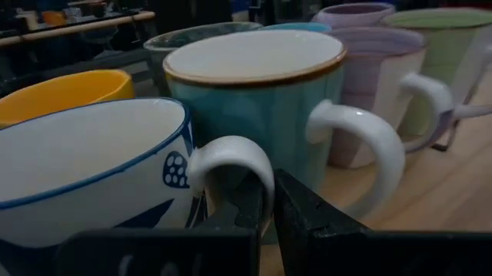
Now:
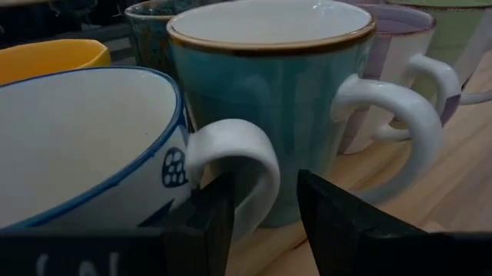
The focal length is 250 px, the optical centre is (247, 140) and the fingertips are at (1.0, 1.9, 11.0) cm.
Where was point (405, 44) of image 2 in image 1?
[397, 65]
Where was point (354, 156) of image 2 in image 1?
[361, 169]
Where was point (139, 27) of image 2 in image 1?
[156, 57]
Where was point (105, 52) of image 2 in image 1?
[128, 81]
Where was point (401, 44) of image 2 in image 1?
[393, 66]
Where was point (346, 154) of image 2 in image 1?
[352, 168]
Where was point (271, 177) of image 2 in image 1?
[264, 186]
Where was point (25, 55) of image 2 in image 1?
[58, 86]
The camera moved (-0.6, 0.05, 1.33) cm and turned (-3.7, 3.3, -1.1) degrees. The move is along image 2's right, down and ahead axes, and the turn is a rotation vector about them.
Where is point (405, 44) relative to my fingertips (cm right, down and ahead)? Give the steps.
In image 1: (397, 65)
Lens distortion: small
Without the rotation = (397, 65) rotated by (3.7, -3.3, 1.1) degrees = (382, 53)
Parallax in x = 382 - 405 = -23 px
Pixels from centre = 382 - 247 = 135 px
Depth = (focal length · move right - pixels from centre · move ahead) / parallax = (250 · (-0.6) - 135 · 1.33) / (-23) = (-150 - 179.55) / (-23) = -329.55 / (-23) = 14.3 cm
Right of the camera ≈ 9.2 cm
Down from the camera ≈ -5.6 cm
Offset = (right, down, depth) - fingertips = (9.2, -5.6, 14.3) - (1.0, 1.9, 11.0) = (8.2, -7.5, 3.3) cm
If I closed now, would that point be between the fingertips? no
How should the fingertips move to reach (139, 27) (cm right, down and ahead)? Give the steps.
In image 1: (156, 57)
Lens distortion: small
Without the rotation = (156, 57) rotated by (3.7, -3.3, 1.1) degrees = (139, 34)
Parallax in y = 34 - 27 = 7 px, too small to triangulate
Depth ≈ 15.5 cm
Right of the camera = (x - centre x) · depth / focal length = (139 - 247) · 15.5 / 250 = -6.7 cm
Down from the camera = (y - centre y) · depth / focal length = (27 - 140) · 15.5 / 250 = -7.0 cm
Offset = (right, down, depth) - fingertips = (-6.7, -7.0, 15.5) - (1.0, 1.9, 11.0) = (-7.7, -8.9, 4.5) cm
If I closed now, would that point be between the fingertips? no
